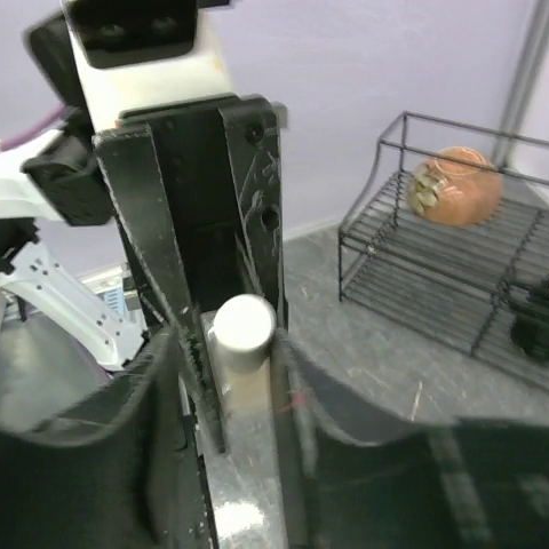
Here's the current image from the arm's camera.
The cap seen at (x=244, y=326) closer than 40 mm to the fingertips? Yes
